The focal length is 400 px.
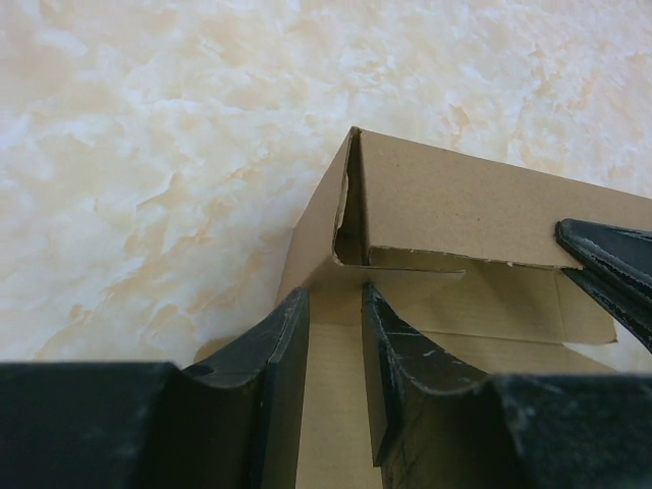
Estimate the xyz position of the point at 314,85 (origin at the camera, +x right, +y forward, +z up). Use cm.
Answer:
(-1.1, 26.3, 10.6)

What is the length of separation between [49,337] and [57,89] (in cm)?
13.0

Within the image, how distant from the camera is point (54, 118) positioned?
200 mm

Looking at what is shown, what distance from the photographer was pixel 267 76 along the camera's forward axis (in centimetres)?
25.3

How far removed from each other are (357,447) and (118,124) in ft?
0.669

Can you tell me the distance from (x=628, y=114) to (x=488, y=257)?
359 millimetres

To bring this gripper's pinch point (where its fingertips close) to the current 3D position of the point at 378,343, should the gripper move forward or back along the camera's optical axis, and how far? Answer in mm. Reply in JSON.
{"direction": "back", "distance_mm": 58}

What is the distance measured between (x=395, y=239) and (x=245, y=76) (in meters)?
0.179

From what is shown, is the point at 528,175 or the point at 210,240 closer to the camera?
the point at 528,175

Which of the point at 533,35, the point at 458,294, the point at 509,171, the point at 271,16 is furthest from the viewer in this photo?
the point at 533,35

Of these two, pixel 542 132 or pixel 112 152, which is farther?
pixel 542 132

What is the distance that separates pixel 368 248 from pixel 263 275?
97 millimetres

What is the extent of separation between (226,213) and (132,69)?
10.2cm

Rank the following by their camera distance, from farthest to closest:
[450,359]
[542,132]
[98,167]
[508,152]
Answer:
[542,132]
[508,152]
[98,167]
[450,359]

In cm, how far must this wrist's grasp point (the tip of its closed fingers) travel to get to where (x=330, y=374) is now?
6.4

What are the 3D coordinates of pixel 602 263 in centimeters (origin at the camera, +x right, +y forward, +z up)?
(9.0, 13.0, -0.6)

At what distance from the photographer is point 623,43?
0.421 m

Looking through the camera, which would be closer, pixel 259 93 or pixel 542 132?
pixel 259 93

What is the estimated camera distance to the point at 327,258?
0.128 m

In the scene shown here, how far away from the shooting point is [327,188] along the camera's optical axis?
154 mm

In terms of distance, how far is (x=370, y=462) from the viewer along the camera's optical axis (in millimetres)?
186

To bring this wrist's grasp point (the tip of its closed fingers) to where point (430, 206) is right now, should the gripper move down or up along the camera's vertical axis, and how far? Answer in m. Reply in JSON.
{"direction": "up", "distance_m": 0.032}

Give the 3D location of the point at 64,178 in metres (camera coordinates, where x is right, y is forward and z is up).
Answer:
(-0.129, 0.191, 0.032)

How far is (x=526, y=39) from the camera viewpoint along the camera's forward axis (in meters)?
0.365

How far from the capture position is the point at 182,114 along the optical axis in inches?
8.82

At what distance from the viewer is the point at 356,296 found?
0.162 metres

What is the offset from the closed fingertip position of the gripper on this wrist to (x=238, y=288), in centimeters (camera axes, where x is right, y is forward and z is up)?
(-4.7, 4.9, -0.3)
